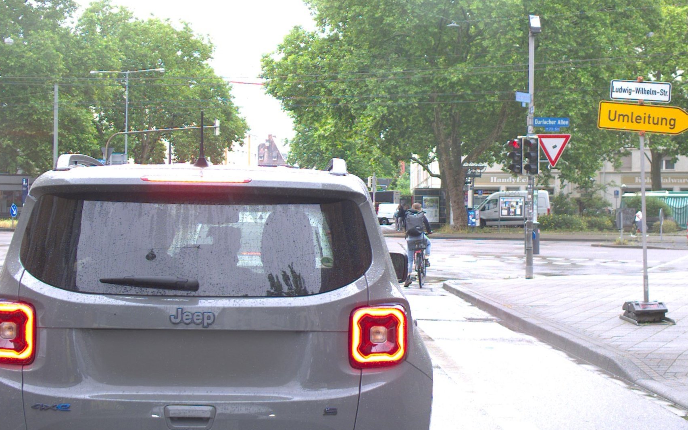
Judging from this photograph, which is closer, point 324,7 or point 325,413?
point 325,413

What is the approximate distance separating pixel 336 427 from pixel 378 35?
68.4 m

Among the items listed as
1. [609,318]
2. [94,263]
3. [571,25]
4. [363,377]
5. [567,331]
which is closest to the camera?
[94,263]

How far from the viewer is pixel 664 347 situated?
1428 cm

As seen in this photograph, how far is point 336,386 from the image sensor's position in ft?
15.8

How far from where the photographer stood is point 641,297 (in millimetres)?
21597

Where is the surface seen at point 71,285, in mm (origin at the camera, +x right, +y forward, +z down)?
(-938, 4744, 241)

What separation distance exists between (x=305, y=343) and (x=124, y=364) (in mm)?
625

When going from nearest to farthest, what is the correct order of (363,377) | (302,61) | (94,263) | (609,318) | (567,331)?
1. (94,263)
2. (363,377)
3. (567,331)
4. (609,318)
5. (302,61)

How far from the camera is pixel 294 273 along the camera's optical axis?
480cm

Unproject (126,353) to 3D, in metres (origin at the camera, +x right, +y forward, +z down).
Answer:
(-0.75, 4.73, 0.47)

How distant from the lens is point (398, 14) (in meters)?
71.5

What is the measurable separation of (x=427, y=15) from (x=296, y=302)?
68.6 metres

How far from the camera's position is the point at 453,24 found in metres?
76.9

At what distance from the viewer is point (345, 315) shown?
15.9 ft

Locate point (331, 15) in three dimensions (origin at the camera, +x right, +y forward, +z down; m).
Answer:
(-0.67, 76.27, -10.92)

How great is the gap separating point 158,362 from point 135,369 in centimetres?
8

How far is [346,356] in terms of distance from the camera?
4.82m

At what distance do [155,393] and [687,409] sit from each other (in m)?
7.24

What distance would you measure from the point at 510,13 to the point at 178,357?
66.0 metres

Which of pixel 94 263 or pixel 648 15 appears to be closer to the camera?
pixel 94 263

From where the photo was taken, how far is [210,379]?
4804 mm

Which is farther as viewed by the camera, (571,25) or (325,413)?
(571,25)
